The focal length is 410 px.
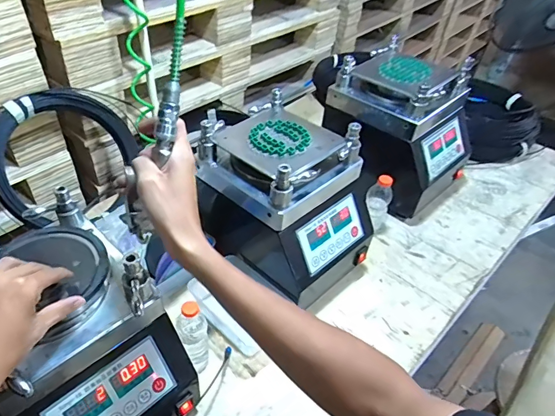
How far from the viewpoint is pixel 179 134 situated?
1.401 ft

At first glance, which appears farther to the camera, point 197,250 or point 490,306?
point 490,306

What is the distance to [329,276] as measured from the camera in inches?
31.72

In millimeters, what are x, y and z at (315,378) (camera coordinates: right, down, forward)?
(35, 164, 386)

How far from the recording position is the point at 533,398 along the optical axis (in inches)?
32.55

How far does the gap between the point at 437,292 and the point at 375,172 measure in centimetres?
34.4

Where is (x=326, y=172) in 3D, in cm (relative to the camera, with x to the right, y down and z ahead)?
(7.8, -5.8, 72.1)

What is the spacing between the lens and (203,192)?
81.1 centimetres

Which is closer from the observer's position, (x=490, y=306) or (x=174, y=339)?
(x=174, y=339)

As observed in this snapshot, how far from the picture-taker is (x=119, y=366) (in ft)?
1.55

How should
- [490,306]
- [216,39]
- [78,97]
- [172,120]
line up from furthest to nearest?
[490,306] → [216,39] → [78,97] → [172,120]

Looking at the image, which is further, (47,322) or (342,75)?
(342,75)

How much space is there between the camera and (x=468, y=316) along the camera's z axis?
1.65 m

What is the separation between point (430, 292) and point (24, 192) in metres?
0.95

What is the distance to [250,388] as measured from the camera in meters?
0.64

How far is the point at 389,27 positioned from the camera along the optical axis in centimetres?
189.4

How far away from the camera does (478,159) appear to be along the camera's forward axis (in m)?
1.20

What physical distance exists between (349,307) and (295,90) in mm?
919

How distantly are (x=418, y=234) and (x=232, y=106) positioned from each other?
63.9 cm

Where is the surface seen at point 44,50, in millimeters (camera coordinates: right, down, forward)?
(-515, -345, 866)

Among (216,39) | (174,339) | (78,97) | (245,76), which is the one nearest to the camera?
(174,339)

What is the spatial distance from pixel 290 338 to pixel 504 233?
29.74 inches

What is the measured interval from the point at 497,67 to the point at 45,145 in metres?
1.91
